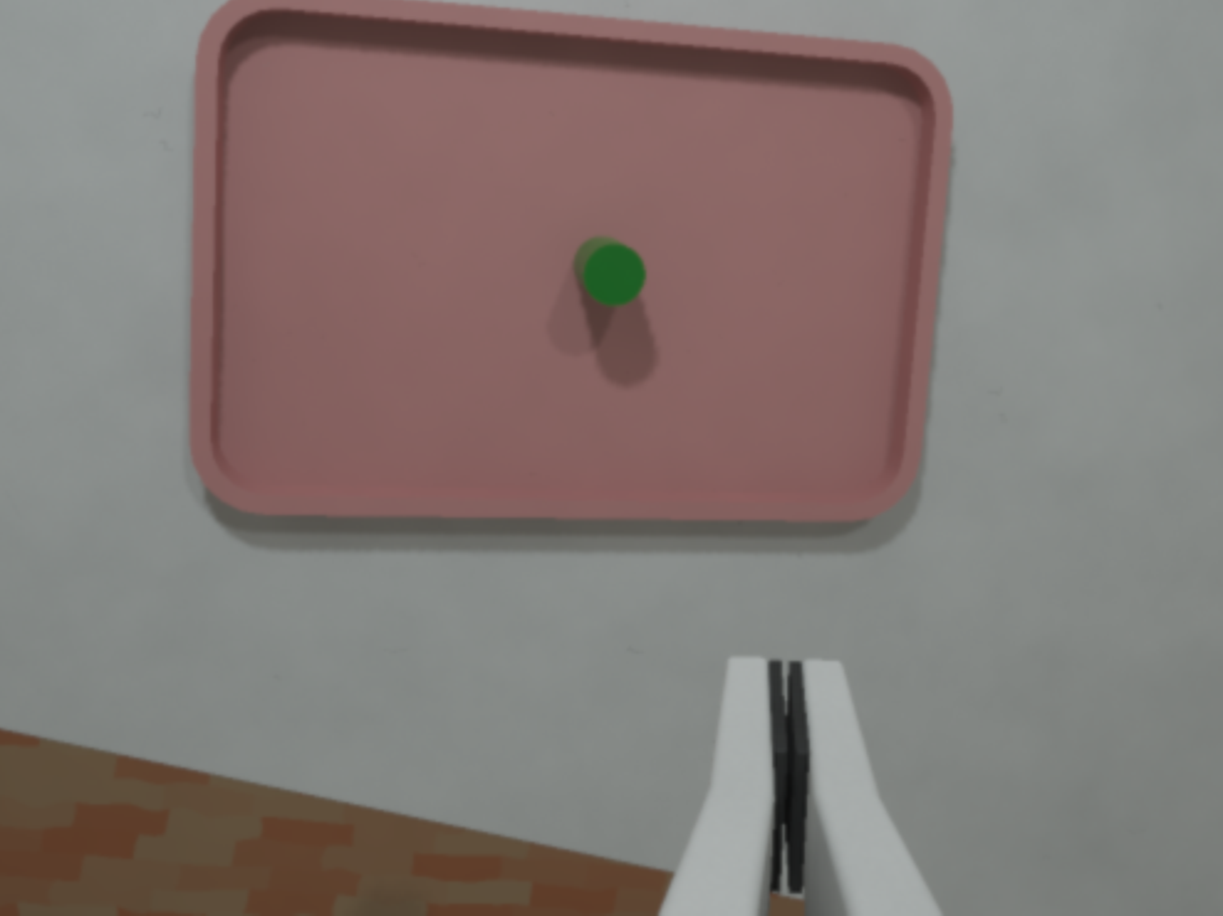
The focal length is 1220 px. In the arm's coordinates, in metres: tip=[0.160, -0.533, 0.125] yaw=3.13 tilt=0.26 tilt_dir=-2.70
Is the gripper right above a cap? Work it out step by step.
Cap: pixel (610, 271)
Where the gripper would land: (601, 412)
Offset right in the image ≈ -0.002 m
Offset up in the image ≈ 0.046 m
Image right, in the arm's axes = (cos(yaw), sin(yaw)) = (cos(3.13), sin(3.13)) = (-1.000, 0.012)
Image up, in the arm's axes = (-sin(yaw), cos(yaw)) = (-0.012, -1.000)
Move = offset right × image right + offset up × image up = -0.002 × (-1.000, 0.012) + 0.046 × (-0.012, -1.000) = (0.001, -0.046) m
Target = tip + move = (0.160, -0.533) + (0.001, -0.046) = (0.161, -0.579) m
Distance to move = √(0.001² + (-0.046)²) = 0.046 m
Lined up (within 0.02 m)? 0.046 ≥ 0.02, so no
